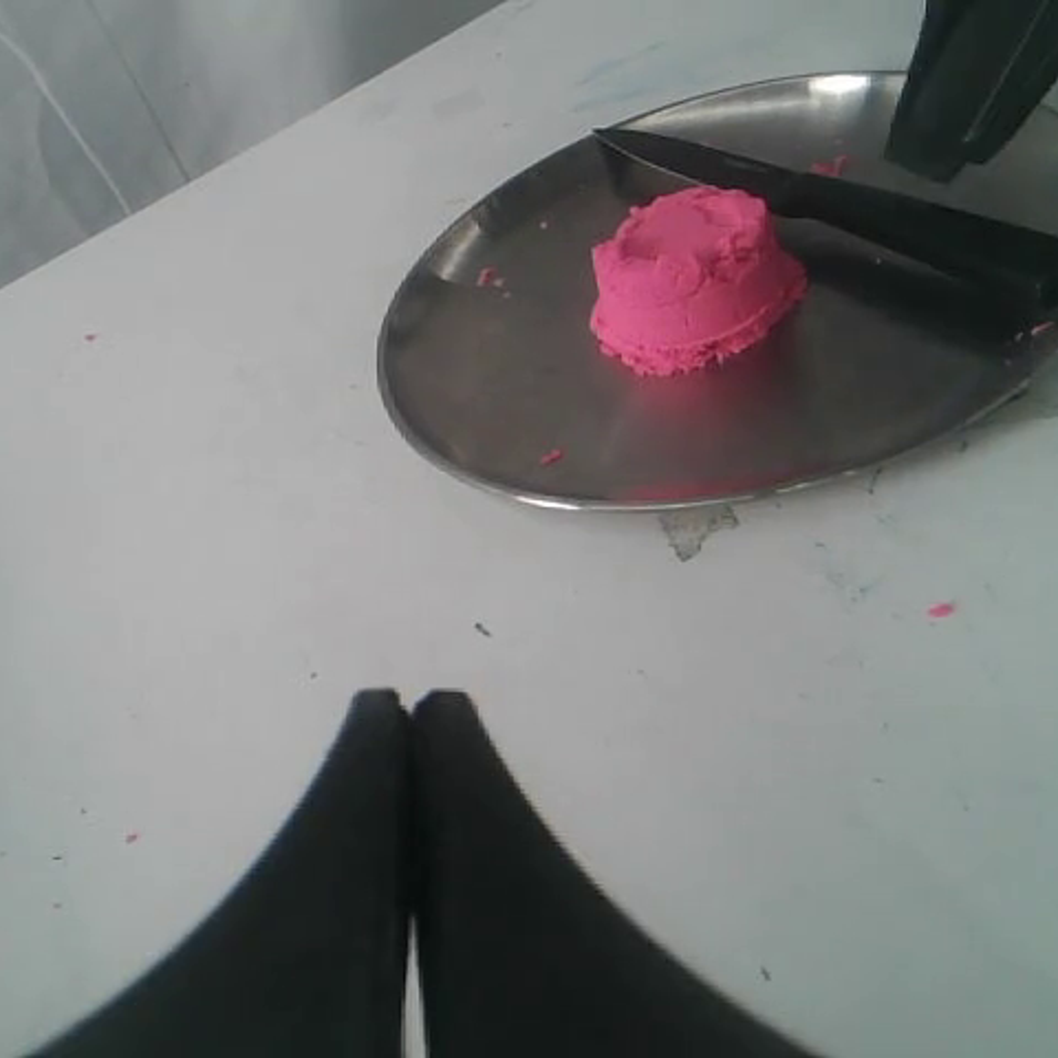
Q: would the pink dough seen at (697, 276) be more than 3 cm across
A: yep
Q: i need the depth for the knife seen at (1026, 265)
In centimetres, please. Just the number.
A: 32.8
